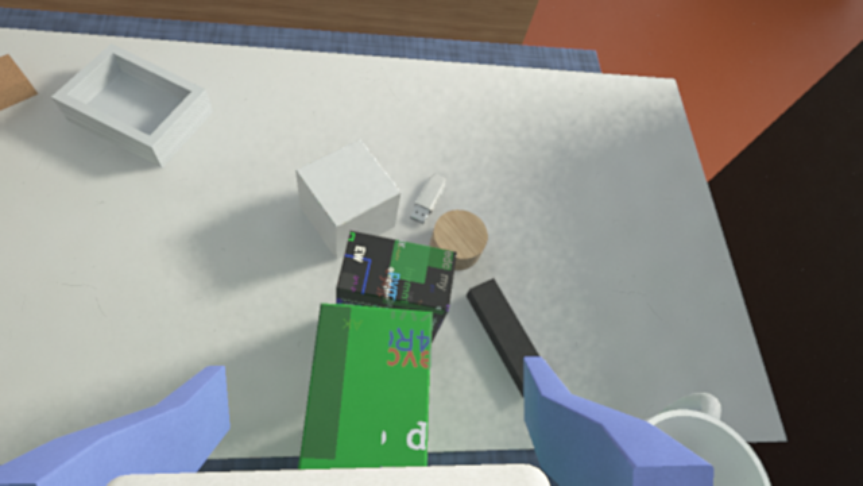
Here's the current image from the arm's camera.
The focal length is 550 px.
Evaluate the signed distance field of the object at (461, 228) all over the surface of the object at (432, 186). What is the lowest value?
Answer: 1.0 centimeters.
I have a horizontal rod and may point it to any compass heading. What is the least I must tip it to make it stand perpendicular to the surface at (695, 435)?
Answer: 2°.
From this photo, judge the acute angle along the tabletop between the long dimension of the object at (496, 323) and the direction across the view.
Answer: 62°.
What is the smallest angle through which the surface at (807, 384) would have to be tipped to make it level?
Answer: 90°.
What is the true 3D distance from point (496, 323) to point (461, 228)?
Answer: 7.5 centimeters.
